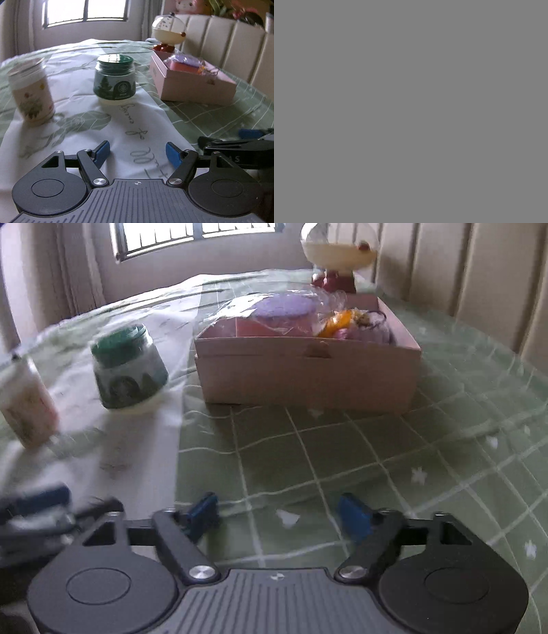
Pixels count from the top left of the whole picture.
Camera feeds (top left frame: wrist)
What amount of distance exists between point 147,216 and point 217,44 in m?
0.772

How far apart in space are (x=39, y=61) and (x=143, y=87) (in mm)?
211

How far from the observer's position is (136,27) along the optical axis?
174.3cm

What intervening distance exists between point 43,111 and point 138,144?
15.7 centimetres

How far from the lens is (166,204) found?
0.045 meters

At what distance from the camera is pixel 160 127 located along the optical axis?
187 millimetres

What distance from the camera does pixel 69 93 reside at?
242 millimetres

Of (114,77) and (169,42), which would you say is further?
(169,42)

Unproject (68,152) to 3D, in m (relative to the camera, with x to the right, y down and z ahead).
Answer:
(-0.086, 0.047, 0.137)

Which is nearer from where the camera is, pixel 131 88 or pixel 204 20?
pixel 131 88

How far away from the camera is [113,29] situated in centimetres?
167.3

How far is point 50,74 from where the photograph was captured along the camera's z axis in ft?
1.104

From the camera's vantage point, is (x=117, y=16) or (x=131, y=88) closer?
(x=131, y=88)

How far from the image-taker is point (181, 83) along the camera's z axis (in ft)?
0.754

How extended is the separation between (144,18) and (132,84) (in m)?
1.989

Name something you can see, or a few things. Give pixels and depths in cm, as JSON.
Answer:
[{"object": "pink cardboard box", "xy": [191, 85], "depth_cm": 23.3}, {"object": "red-pink block", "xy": [181, 66], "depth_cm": 23.8}, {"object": "green-lidded jar", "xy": [115, 79], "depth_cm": 19.2}, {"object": "round cream ornament", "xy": [169, 30], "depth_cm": 59.3}, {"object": "padded headboard", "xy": [230, 44], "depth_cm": 44.3}]

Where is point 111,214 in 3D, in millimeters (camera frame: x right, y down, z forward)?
(-10, 40, 39)

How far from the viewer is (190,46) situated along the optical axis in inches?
28.20
